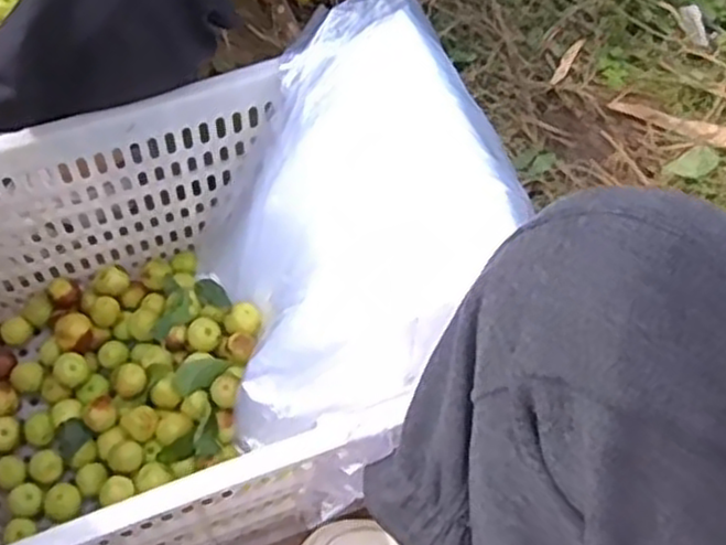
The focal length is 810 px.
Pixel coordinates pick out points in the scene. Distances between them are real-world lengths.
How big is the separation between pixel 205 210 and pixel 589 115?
1.680 feet

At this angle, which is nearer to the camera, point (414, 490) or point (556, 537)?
point (556, 537)

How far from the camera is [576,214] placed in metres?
0.38

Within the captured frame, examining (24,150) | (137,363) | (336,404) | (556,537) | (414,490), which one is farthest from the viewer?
(137,363)

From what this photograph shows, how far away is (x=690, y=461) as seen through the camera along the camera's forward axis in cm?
36.9

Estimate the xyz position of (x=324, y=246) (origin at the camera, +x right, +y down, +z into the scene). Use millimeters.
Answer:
(-37, -24, 717)

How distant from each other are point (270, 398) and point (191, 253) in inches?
8.92

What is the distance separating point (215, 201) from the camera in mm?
823

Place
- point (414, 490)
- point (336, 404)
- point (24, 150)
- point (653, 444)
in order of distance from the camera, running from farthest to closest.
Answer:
point (336, 404) → point (24, 150) → point (414, 490) → point (653, 444)

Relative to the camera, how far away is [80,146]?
2.206ft

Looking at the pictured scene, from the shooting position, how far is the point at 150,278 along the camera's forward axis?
855 mm

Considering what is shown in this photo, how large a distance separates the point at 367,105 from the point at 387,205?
9.2cm

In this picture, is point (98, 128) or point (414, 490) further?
point (98, 128)

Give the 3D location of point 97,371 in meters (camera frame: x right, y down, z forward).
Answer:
(-0.274, 0.100, 0.808)

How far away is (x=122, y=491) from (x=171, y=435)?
2.66 inches

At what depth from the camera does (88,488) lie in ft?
2.47

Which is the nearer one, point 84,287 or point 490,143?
point 490,143

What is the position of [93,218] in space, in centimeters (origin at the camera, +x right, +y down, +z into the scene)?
(-26.2, -5.2, 75.9)

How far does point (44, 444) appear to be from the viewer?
780mm

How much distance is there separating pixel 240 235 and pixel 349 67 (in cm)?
20.7

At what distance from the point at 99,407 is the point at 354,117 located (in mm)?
366

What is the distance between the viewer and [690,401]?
0.36 metres

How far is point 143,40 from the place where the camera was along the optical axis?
0.58 meters
